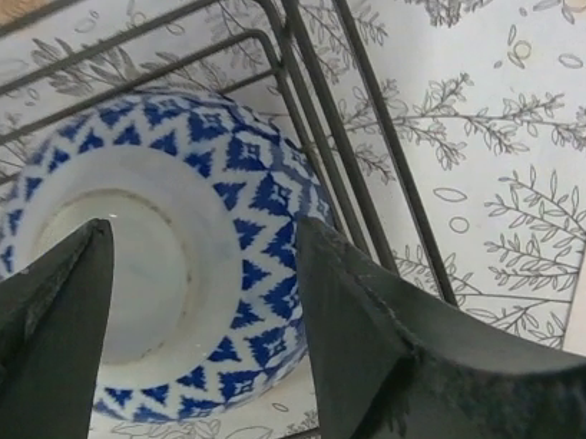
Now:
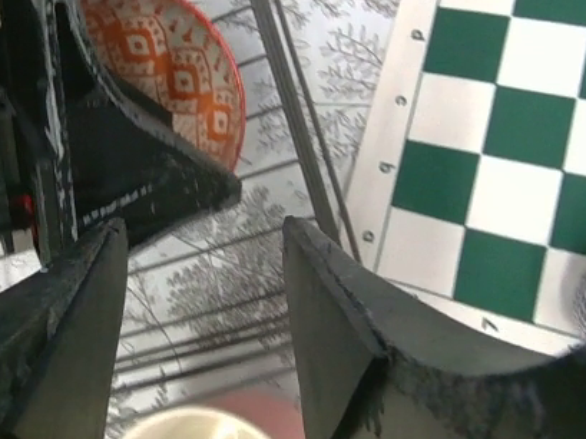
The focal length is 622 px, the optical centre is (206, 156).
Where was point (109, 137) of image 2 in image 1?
moved
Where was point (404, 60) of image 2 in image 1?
out of view
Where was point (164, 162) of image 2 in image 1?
out of view
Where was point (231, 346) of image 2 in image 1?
out of view
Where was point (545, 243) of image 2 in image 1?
out of view
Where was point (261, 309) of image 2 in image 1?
out of view
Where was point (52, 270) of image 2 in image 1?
on the gripper
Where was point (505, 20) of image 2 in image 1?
out of view
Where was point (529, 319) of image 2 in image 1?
out of view
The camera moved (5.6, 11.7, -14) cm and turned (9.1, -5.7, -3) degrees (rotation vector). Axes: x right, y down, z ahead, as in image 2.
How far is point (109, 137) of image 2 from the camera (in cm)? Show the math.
Same point in image 1: it moved, so can't triangulate
Depth by eye ≈ 20.9 cm
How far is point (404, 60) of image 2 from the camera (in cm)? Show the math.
Same point in image 1: out of view, so can't triangulate
Depth by eye ≈ 32.9 cm
